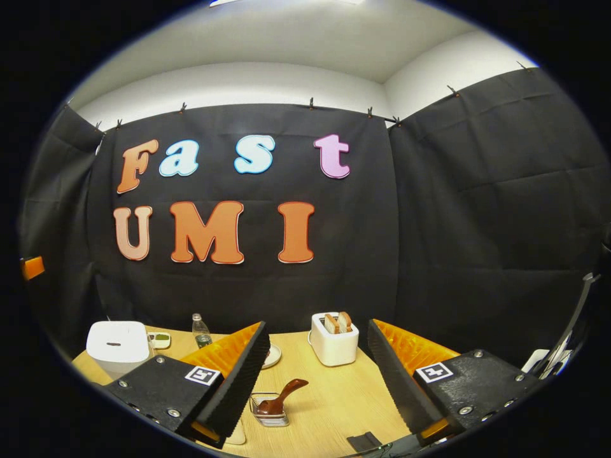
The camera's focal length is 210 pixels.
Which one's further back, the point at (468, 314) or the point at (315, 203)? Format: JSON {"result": "point at (315, 203)"}
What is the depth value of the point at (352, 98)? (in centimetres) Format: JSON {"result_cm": 136.3}
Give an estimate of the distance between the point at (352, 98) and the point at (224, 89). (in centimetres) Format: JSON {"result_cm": 102.6}
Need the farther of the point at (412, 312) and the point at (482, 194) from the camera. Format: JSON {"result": "point at (412, 312)"}
